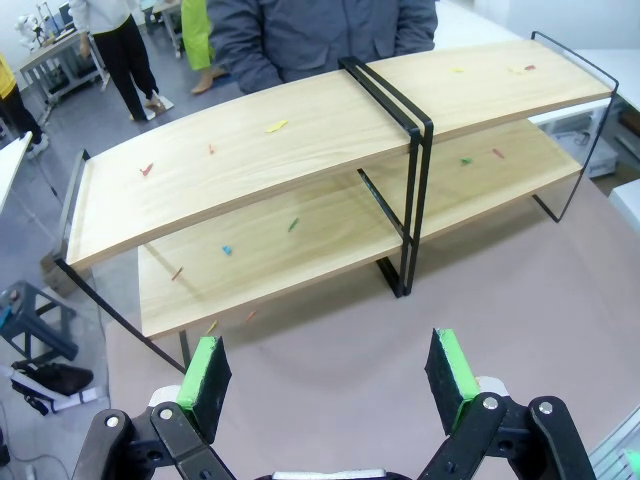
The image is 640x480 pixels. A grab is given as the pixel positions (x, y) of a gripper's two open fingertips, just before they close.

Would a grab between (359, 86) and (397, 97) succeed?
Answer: No

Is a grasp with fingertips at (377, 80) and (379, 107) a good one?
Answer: No

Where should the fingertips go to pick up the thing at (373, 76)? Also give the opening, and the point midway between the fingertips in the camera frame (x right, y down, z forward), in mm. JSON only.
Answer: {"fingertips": [[362, 108], [392, 80]], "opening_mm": 79, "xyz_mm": [71, -187, 419]}

